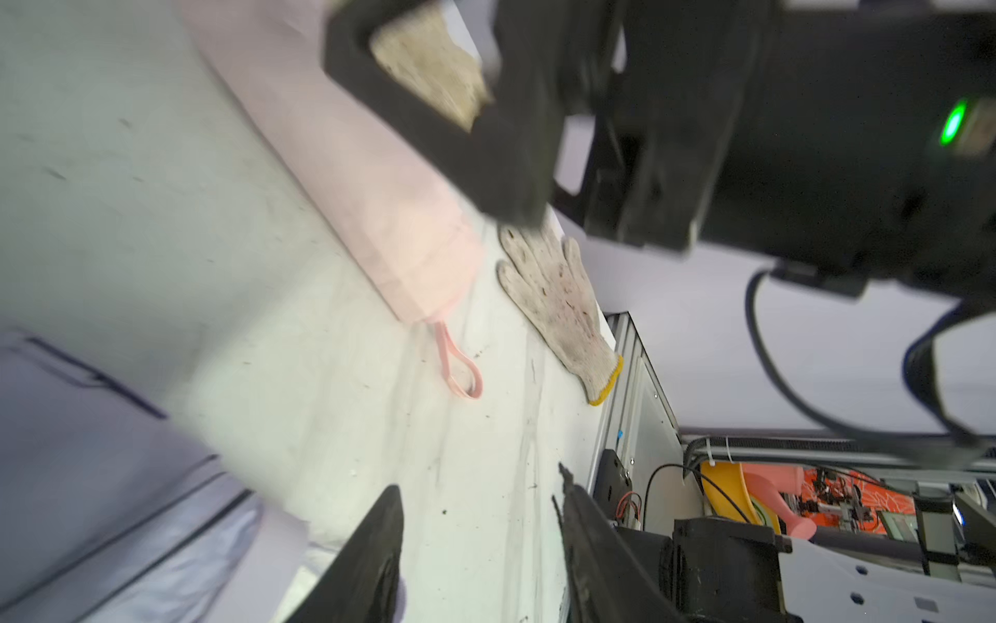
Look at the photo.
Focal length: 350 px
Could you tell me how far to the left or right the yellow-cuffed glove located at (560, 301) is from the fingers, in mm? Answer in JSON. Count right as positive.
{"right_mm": 73}

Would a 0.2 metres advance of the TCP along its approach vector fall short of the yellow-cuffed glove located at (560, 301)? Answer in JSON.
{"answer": true}

